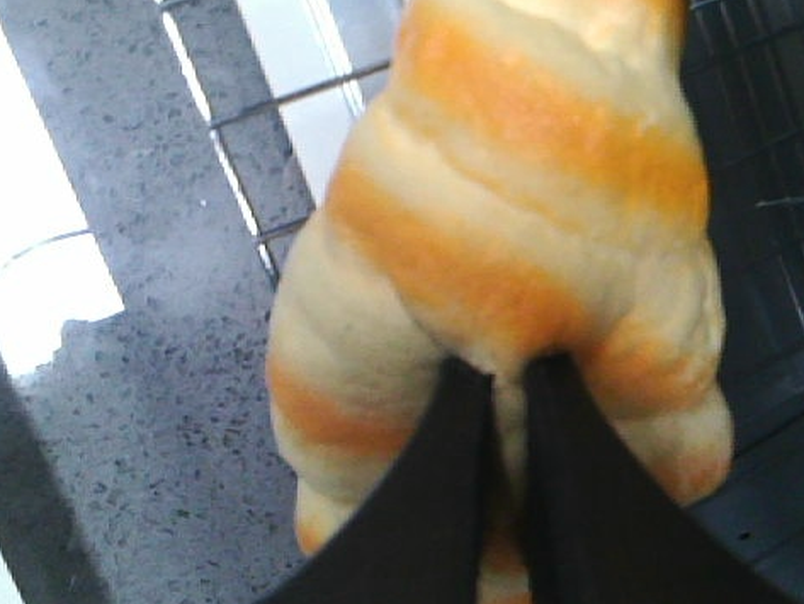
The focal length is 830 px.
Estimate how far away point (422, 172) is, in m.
0.105
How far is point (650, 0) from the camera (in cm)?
11.5
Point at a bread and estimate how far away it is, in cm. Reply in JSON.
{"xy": [512, 211], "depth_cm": 10.3}
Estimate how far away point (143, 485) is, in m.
0.217
